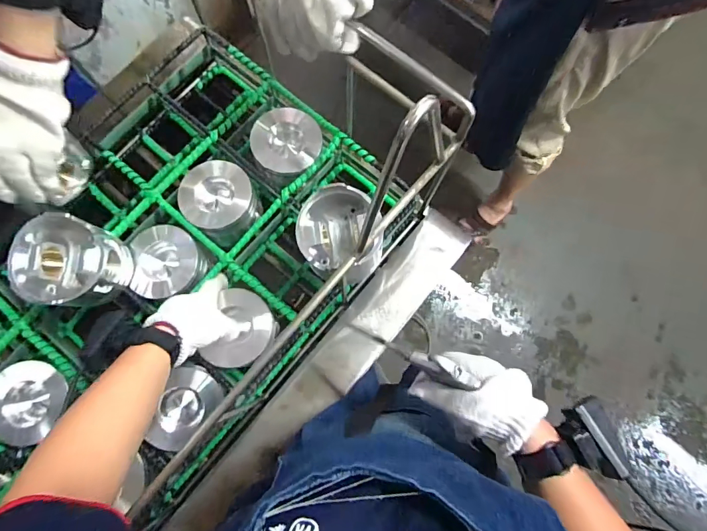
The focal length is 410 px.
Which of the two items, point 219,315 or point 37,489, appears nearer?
point 37,489

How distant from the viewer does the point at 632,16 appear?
633mm

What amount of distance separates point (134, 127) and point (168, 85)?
95 millimetres

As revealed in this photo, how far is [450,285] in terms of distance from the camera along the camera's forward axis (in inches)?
52.36

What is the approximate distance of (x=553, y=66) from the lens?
789 millimetres

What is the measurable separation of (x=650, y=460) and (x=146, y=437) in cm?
145.4

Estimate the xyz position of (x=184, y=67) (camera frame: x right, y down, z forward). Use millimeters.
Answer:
(-296, -346, 710)

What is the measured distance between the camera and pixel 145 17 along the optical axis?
1.202 metres

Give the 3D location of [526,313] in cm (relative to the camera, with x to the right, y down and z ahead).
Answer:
(57.2, 15.9, 134.4)

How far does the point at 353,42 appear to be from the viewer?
470 mm

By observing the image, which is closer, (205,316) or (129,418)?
(129,418)

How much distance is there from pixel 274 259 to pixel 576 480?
51.6 centimetres

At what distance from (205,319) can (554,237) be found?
1.198 metres

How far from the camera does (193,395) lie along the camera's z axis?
582 millimetres

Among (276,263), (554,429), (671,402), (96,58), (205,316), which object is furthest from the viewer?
(671,402)

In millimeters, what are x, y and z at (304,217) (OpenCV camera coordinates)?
(-63, -62, 524)

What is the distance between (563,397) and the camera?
1300 mm

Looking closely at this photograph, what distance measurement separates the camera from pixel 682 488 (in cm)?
122.9

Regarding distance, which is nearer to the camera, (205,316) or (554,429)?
(554,429)

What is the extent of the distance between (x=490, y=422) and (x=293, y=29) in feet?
1.492

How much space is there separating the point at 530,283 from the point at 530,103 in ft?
2.132

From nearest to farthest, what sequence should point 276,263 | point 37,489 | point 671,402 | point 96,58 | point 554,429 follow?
point 37,489
point 554,429
point 276,263
point 96,58
point 671,402

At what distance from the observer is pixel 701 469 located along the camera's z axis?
122.0 centimetres
